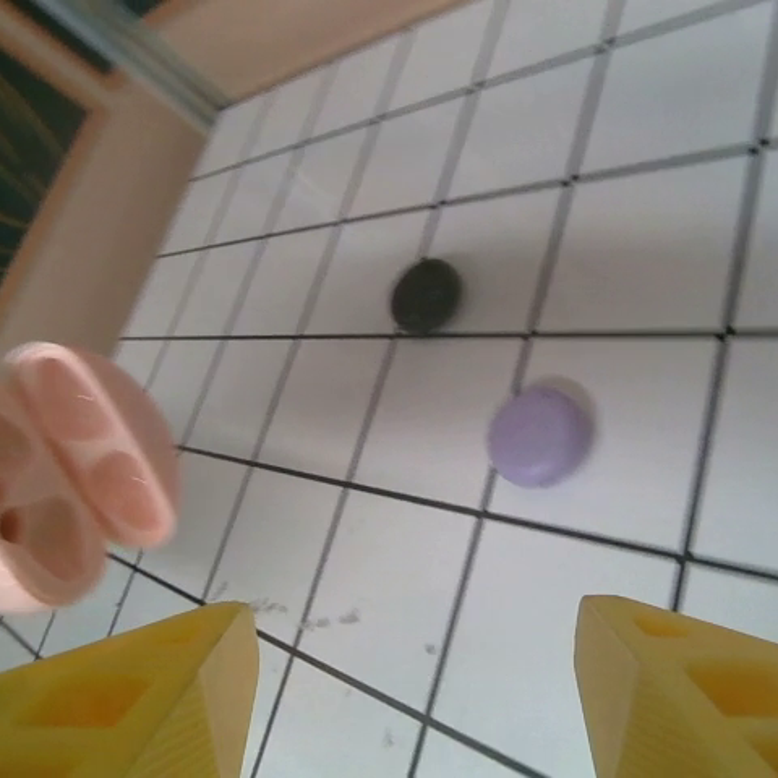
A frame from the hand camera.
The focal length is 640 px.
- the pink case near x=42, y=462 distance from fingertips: 0.082 metres.
